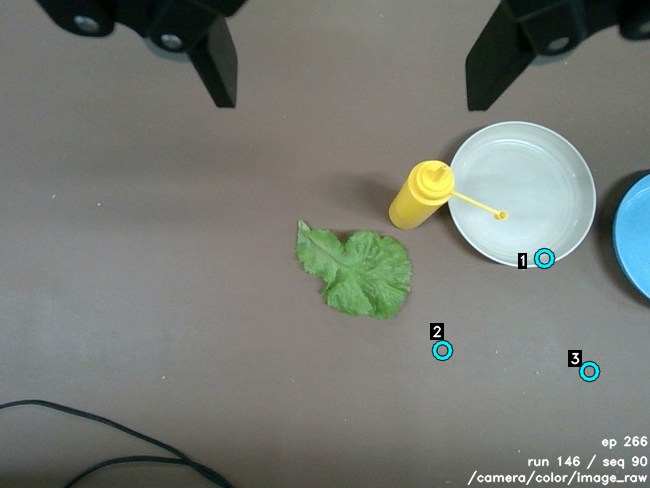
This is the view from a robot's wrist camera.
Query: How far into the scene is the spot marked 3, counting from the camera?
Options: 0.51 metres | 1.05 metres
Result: 0.51 metres
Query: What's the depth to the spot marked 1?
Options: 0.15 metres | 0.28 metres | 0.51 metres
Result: 0.51 metres
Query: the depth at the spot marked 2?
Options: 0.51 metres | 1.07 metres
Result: 0.51 metres
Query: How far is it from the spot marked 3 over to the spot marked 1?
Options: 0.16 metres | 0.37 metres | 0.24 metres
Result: 0.16 metres
